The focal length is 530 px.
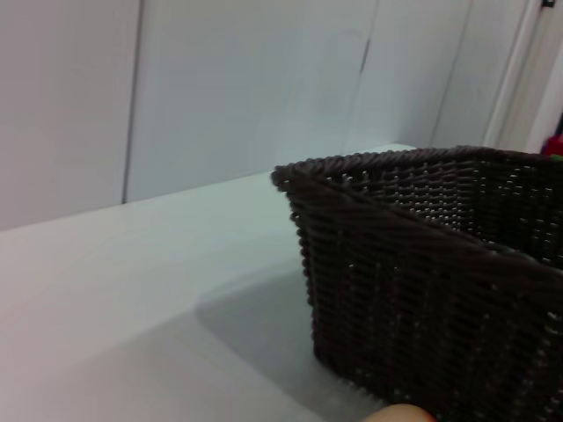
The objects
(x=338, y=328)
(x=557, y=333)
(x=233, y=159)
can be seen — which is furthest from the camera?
(x=233, y=159)

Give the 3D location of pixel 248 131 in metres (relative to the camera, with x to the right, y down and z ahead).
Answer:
(-0.030, -0.091, 0.597)

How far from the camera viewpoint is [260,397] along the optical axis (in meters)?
0.288

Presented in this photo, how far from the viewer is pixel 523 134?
2027mm

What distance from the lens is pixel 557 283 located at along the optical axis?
0.656 feet

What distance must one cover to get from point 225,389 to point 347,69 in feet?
1.768

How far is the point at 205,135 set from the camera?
1.772 ft

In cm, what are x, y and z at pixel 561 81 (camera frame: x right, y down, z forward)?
(115.8, -53.6, 219.1)

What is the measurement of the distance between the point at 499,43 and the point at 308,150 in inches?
31.22

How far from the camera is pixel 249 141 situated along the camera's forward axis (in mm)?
606

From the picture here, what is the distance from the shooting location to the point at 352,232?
10.00 inches

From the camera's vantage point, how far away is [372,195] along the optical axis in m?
0.369

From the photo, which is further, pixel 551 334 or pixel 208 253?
pixel 208 253

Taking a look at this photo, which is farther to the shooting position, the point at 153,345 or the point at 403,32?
the point at 403,32

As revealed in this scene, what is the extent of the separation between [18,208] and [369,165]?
25.8 cm

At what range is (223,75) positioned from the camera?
52.8 centimetres

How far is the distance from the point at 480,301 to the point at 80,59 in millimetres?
323
